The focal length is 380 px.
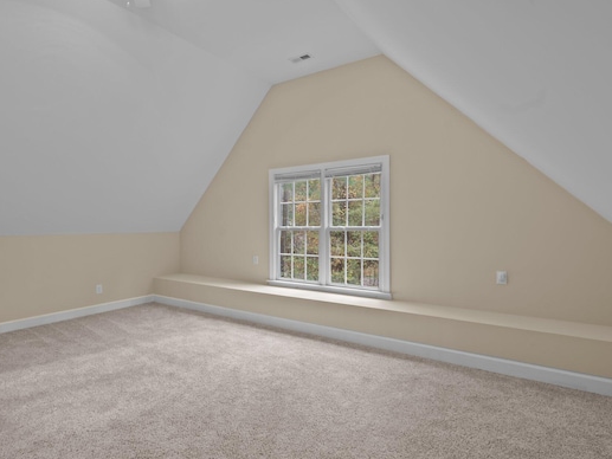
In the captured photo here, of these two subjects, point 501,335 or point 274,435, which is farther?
point 501,335

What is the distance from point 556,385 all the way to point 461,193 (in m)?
1.77

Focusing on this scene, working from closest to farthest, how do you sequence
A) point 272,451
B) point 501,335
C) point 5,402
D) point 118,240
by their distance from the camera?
point 272,451, point 5,402, point 501,335, point 118,240

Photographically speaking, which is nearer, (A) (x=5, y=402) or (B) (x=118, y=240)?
(A) (x=5, y=402)

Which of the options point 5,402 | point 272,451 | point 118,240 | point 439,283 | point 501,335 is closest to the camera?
point 272,451

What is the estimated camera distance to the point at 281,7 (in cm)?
316

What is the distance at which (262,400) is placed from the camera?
266cm

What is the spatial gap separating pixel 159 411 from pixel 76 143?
2934 mm

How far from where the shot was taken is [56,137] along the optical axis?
371 centimetres

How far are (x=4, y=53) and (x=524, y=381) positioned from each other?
4806 millimetres

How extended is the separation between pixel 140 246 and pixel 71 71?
2.92m

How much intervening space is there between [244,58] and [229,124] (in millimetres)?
1097

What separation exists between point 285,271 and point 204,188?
74.6 inches

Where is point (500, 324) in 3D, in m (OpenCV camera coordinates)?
(1.60, 0.79, 3.22)

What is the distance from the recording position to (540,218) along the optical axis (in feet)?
11.1

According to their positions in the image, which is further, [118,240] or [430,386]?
[118,240]

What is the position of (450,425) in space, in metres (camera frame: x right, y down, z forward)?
(0.88, 1.19, 2.37)

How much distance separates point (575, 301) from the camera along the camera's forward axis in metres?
3.26

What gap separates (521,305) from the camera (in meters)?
3.48

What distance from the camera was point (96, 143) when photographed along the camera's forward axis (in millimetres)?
4051

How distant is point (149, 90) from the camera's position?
155 inches

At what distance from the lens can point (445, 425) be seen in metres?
2.37

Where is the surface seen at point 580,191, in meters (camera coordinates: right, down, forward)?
(1.86, -0.26, 2.66)
